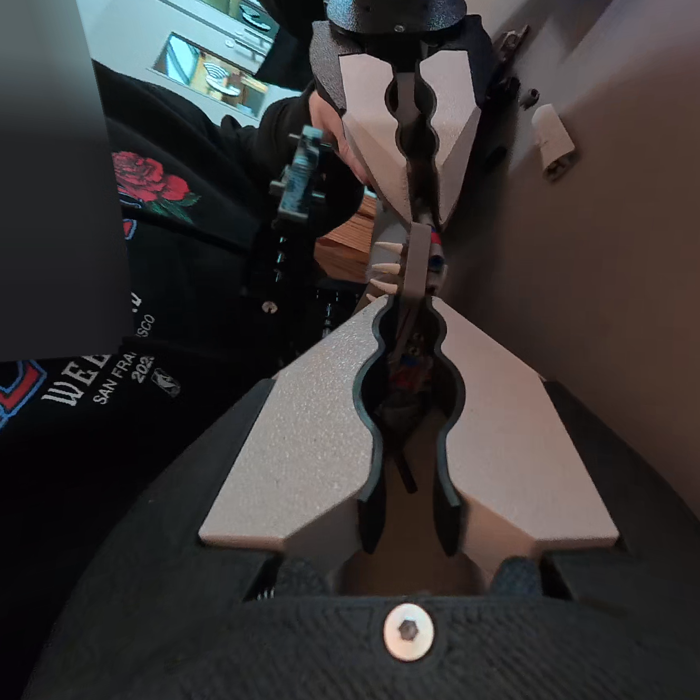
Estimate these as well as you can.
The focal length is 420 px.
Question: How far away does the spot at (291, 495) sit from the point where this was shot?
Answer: That's 72 millimeters.

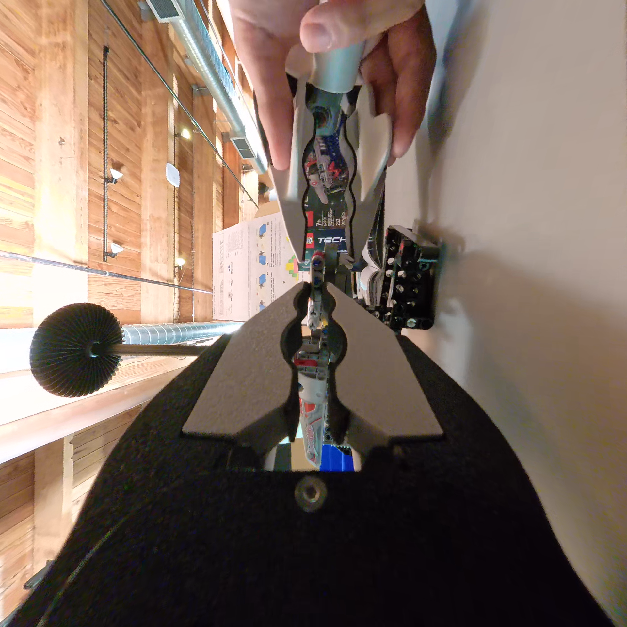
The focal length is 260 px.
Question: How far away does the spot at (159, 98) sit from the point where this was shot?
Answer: That's 3534 millimeters.

